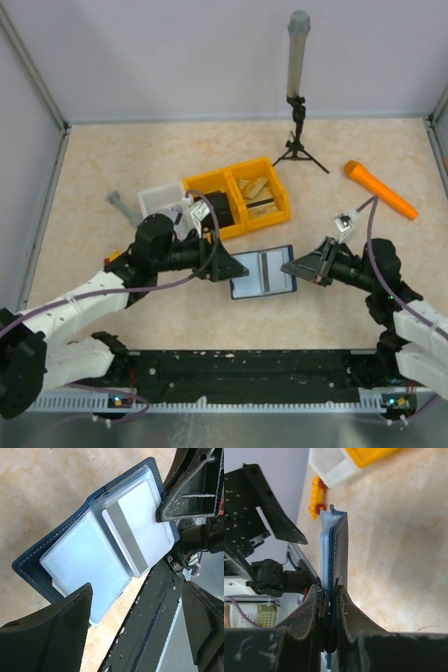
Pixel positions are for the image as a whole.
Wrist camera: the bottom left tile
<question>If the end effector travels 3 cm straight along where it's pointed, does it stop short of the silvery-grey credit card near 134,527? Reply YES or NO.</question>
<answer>YES.</answer>
